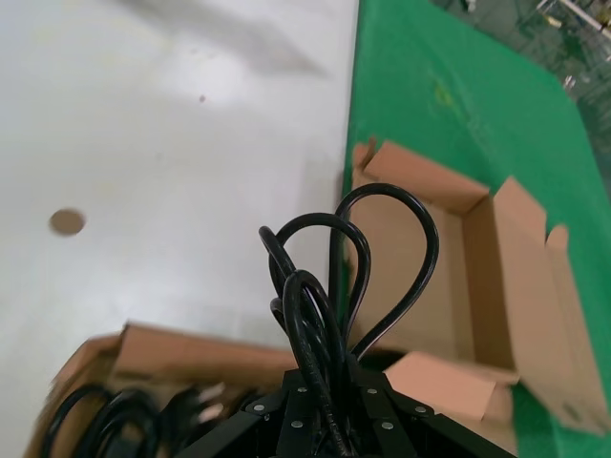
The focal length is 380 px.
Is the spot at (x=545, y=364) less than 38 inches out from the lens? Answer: Yes
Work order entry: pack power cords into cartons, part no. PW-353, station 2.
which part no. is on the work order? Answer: The part number is PW-353.
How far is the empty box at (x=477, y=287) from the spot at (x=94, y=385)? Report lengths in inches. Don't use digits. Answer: Seventeen inches
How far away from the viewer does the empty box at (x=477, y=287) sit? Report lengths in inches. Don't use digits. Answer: Eighteen inches
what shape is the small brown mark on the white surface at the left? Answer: Round, like a disc
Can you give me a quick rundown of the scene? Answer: A gripper is holding a looped black cable over a work surface that is part white and part green. An open, empty cardboard box sits on the right, and another cardboard box at the lower left holds more black cables.
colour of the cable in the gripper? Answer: Black
